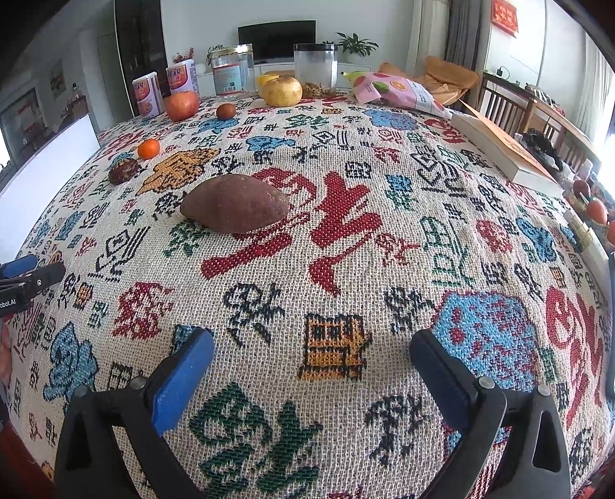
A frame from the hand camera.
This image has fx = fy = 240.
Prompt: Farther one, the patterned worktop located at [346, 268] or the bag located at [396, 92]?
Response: The bag.

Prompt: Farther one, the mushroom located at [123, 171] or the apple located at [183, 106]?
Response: The apple.

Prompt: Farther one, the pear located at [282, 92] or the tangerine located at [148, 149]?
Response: The pear.

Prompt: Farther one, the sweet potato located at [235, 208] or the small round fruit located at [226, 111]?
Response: The small round fruit.

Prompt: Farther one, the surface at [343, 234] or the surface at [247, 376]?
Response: The surface at [343, 234].

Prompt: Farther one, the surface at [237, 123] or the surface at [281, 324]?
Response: The surface at [237, 123].

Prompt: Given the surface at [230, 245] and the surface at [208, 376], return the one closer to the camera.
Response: The surface at [208, 376].

